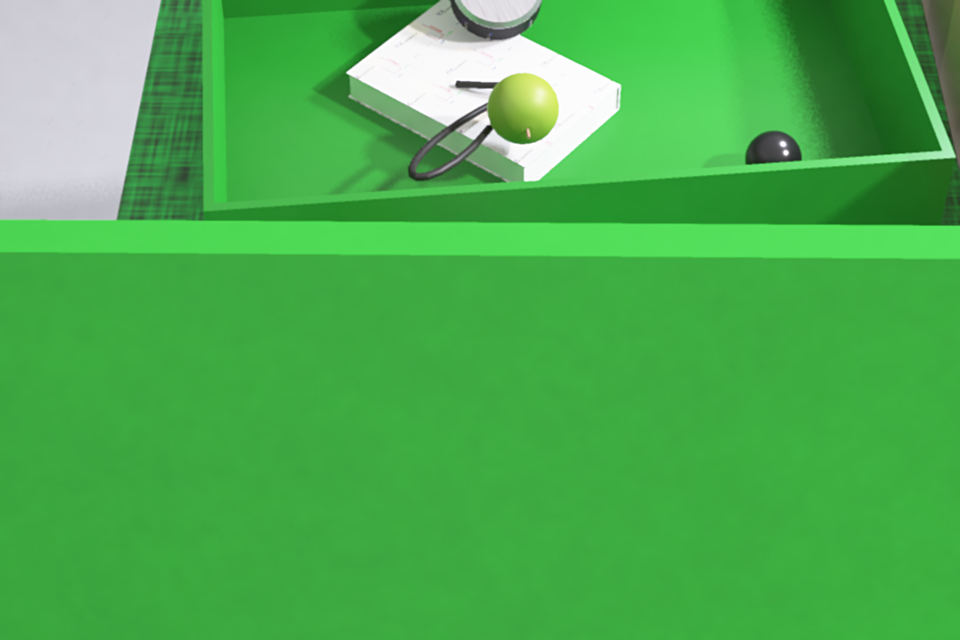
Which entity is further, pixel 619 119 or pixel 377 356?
pixel 619 119

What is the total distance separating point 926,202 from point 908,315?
77.8cm

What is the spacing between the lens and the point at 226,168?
1758mm

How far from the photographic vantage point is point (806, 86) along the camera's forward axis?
1.831 meters

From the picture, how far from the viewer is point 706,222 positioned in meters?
1.616

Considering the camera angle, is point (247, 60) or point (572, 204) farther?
point (247, 60)

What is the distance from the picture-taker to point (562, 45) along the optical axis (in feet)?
6.148

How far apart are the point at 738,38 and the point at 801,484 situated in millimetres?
987

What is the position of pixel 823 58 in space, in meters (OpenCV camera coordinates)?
(0.322, -0.245, 1.859)

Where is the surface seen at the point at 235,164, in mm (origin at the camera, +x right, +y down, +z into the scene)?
(-217, -138, 1762)

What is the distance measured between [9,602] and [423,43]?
0.908 metres

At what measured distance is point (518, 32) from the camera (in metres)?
1.826

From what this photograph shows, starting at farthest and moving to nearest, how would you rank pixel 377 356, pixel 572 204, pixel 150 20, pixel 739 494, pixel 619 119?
pixel 150 20
pixel 619 119
pixel 572 204
pixel 739 494
pixel 377 356

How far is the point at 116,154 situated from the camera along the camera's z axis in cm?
281.9

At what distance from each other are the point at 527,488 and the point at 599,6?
1.028 metres

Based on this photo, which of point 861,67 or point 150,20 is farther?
point 150,20

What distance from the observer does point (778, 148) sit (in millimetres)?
1704

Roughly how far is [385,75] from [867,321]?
98.5 centimetres

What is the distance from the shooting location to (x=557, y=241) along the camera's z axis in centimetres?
85.4

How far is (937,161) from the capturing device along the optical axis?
5.221 ft

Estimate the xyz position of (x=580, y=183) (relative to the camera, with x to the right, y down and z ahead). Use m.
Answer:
(0.080, -0.108, 1.571)

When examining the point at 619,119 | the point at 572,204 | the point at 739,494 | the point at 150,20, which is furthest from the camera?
the point at 150,20

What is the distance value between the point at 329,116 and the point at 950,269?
40.40 inches
